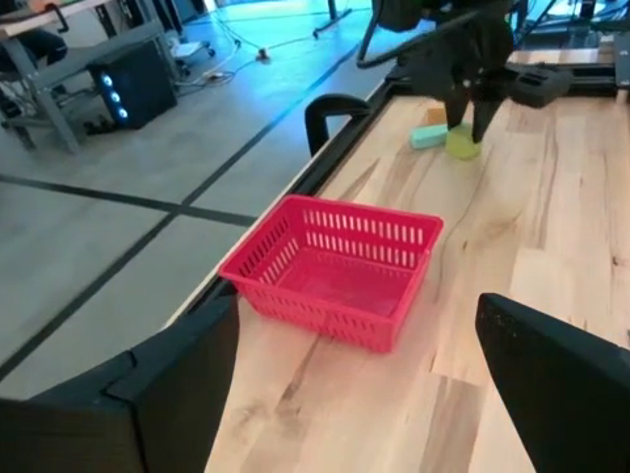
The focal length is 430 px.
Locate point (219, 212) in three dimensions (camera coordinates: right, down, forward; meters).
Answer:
(-0.471, -0.119, 2.112)

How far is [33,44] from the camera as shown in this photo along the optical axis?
117.61 inches

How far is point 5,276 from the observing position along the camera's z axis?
2.03 m

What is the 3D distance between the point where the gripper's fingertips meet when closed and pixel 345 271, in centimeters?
28.6

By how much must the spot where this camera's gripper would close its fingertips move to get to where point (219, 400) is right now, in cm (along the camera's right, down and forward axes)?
(-3.2, 1.5, -1.7)

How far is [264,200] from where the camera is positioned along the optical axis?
211.1 cm

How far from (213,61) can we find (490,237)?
4.18 meters

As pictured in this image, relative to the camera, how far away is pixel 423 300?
1.154 ft

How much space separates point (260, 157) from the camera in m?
2.49

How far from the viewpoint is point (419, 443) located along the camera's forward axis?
0.26 metres

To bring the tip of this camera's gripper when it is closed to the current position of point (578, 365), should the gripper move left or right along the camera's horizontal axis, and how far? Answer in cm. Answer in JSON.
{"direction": "right", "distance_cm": 3.3}

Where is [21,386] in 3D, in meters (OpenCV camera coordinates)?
(-1.031, 0.529, 1.481)

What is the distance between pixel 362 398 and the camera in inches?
11.56

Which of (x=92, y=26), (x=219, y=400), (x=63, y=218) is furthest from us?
(x=92, y=26)

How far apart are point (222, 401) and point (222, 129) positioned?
2.97 metres

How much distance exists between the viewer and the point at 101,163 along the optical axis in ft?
9.38

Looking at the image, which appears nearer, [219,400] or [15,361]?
[219,400]

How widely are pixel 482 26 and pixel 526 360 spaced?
38.2cm

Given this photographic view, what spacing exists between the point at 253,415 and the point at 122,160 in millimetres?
2863

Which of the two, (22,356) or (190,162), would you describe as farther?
(190,162)

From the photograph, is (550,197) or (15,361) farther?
(15,361)

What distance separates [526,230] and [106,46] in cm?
350.3

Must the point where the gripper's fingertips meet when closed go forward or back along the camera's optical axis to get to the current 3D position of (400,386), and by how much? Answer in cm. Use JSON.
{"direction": "forward", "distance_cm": 18.6}

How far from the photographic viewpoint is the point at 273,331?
0.35m

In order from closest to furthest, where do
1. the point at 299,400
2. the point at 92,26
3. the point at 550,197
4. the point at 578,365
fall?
the point at 578,365 < the point at 299,400 < the point at 550,197 < the point at 92,26

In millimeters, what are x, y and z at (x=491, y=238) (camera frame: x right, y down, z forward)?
(164, 2, 392)

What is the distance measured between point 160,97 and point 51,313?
2.12 m
